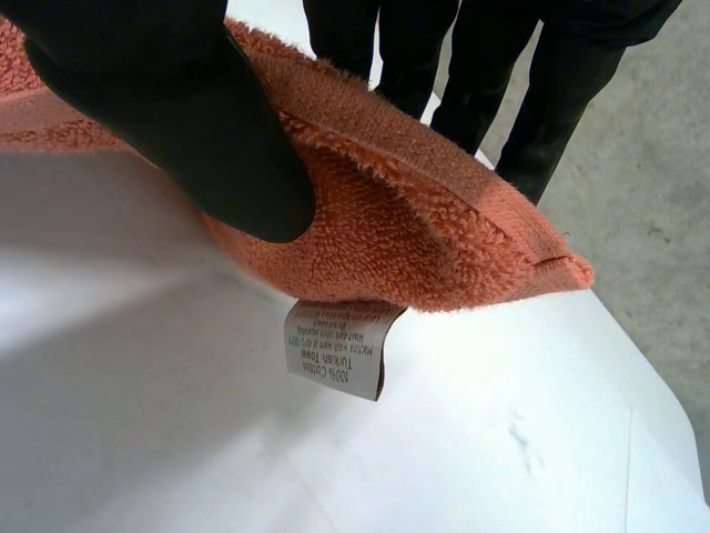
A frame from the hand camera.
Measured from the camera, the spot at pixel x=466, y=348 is 12.9 in away.
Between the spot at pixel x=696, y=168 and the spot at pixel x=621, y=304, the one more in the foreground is the spot at pixel x=696, y=168.
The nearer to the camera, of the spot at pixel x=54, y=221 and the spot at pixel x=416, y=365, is the spot at pixel x=54, y=221.
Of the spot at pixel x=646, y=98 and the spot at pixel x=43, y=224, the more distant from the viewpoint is the spot at pixel x=646, y=98.
